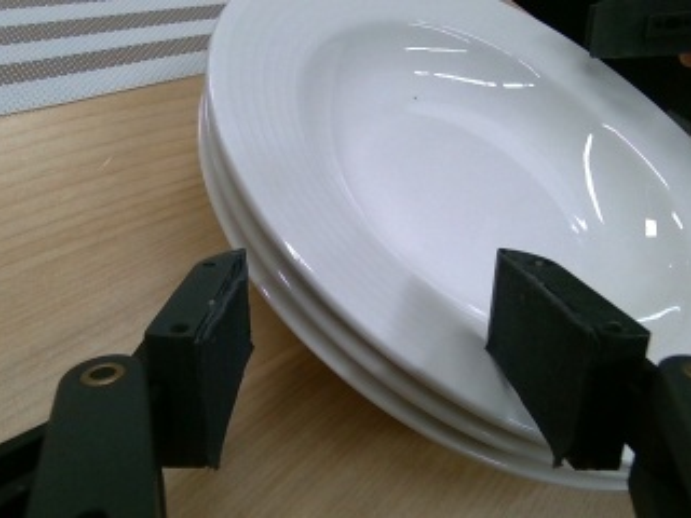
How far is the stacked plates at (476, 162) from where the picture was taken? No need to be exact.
0.20 m.
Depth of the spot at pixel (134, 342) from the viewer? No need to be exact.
0.13 m.
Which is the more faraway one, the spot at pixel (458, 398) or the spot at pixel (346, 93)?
The spot at pixel (346, 93).
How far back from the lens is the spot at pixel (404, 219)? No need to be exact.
0.17 m.
